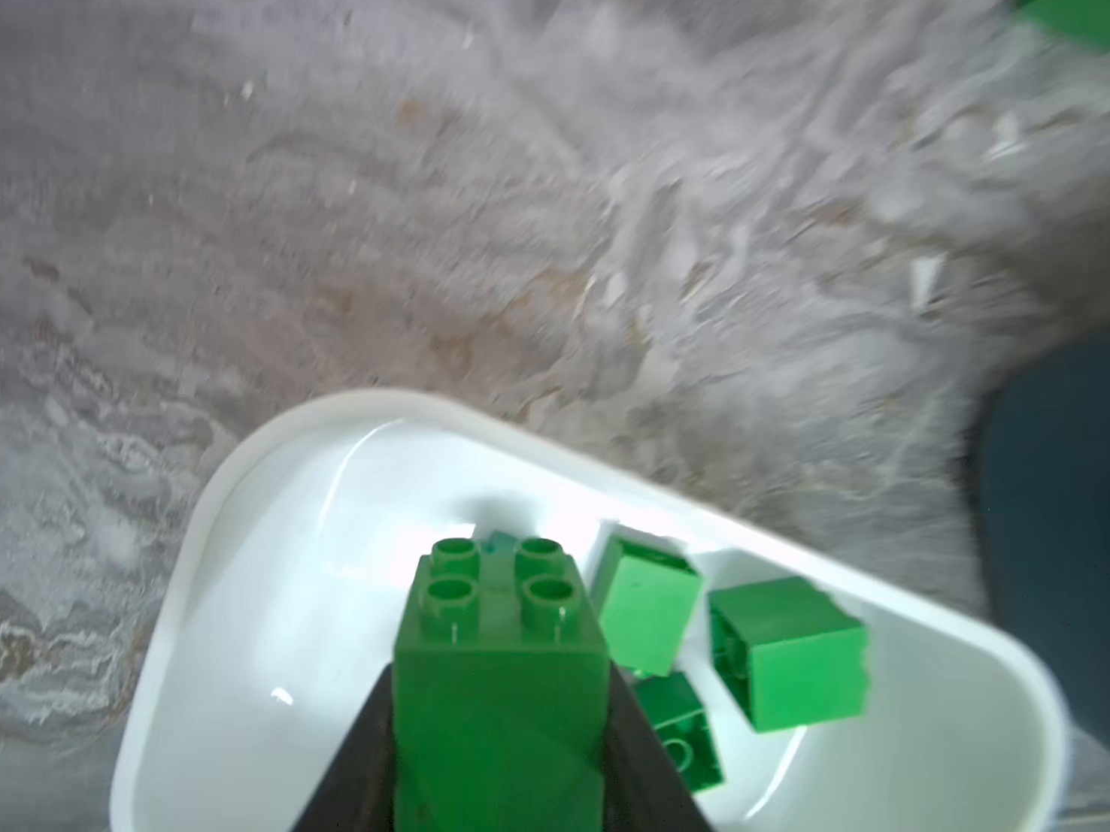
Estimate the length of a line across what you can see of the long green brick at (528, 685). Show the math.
True size ≈ 3.1 cm
Edges: (392, 685), (608, 685)
Apparent size = 608 - 392 = 216 px
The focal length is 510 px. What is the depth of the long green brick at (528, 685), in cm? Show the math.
Depth = focal length · true size / apparent size = 510 · 3.1 / 216 = 7.3 cm
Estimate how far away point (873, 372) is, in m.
0.18
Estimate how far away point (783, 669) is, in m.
0.17
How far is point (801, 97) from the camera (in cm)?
16.7
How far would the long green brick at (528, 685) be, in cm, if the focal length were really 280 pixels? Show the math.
Depth = focal length · true size / apparent size = 280 · 3.1 / 216 = 4.0 cm
